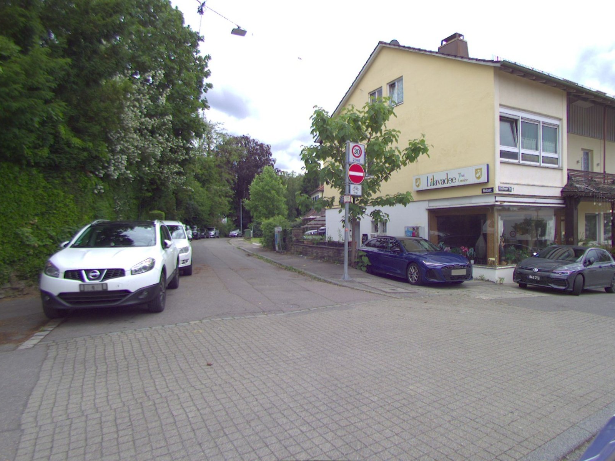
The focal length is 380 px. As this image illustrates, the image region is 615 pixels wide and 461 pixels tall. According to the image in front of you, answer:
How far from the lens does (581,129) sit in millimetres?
17778

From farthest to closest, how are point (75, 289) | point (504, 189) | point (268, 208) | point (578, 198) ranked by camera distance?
point (268, 208) > point (578, 198) > point (504, 189) > point (75, 289)

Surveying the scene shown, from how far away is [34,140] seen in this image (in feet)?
26.1

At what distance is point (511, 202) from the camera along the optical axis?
510 inches

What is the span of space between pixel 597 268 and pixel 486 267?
312 cm

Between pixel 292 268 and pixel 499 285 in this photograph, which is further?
pixel 292 268

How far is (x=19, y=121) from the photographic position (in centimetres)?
792

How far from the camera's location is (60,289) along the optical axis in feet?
19.1

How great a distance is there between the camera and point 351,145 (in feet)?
37.2

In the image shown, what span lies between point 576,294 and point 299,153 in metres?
10.1

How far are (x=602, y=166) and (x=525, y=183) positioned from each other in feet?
30.2

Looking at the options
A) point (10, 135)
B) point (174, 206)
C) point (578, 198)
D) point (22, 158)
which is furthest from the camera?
point (174, 206)

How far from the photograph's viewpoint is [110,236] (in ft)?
26.9

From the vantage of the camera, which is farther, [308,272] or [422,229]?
[422,229]

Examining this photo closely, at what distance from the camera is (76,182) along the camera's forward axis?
32.1ft

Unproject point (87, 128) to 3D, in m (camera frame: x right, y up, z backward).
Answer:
(-5.53, 2.47, -9.76)

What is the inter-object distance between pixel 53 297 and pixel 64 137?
4.46 meters

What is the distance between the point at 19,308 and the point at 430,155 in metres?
13.7

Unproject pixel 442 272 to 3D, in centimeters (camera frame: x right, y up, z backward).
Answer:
(391, -115, -1087)

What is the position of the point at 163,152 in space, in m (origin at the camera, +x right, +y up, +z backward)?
(-5.29, 2.77, -14.23)

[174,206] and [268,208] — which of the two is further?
[268,208]

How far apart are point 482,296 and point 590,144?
14.0 metres

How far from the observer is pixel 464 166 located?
44.4 ft
